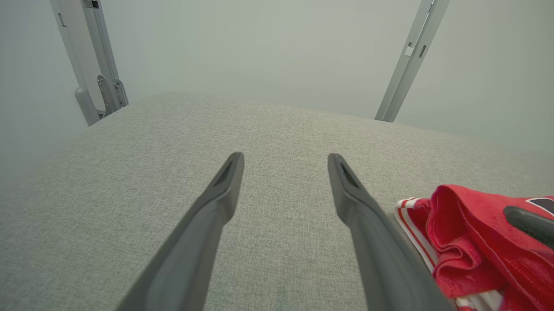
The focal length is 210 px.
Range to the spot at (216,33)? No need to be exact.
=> Estimated at 0.66 m.
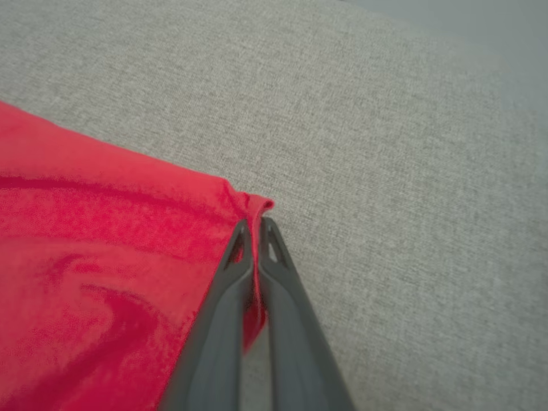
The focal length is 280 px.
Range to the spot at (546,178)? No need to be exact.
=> Estimated at 0.15 m.
